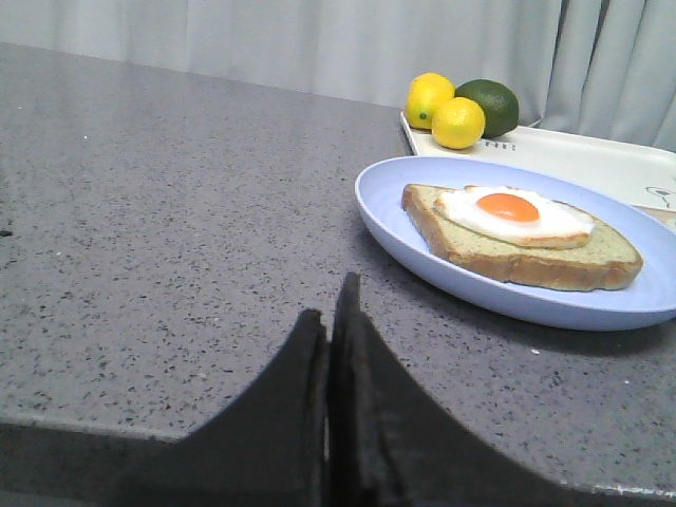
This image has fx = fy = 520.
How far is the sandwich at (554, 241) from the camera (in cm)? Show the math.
Actual span ≈ 15.2 cm
Edges: (409, 218), (640, 255)
Span in the image = √((640 − 409)² + (255 − 218)²) = 234 px
Depth = focal length × actual span / span in the image = 520 × 15.2 / 234 = 33.8 cm
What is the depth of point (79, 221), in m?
0.314
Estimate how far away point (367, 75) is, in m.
0.765
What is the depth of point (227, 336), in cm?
23.7
